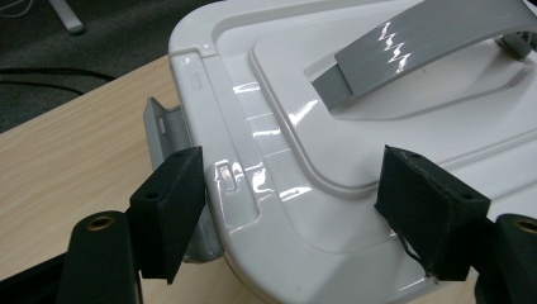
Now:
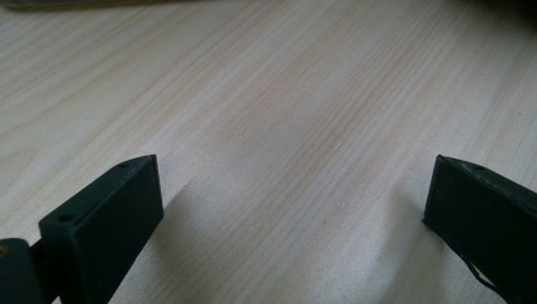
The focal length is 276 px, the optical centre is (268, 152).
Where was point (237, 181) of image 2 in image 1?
out of view
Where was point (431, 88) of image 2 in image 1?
out of view
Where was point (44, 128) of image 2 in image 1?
out of view
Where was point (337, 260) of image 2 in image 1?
out of view
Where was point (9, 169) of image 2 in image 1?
out of view
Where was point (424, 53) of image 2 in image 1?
out of view
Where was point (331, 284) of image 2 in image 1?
out of view
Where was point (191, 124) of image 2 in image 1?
out of view
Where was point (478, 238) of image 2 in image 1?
on the gripper
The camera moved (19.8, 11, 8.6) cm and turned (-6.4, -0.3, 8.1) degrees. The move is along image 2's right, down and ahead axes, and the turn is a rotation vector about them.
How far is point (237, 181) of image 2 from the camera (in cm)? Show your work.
In image 1: out of view, so can't triangulate
Estimated depth ≈ 10.5 cm
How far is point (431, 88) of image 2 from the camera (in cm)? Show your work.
In image 1: out of view, so can't triangulate
Estimated depth ≈ 12.3 cm
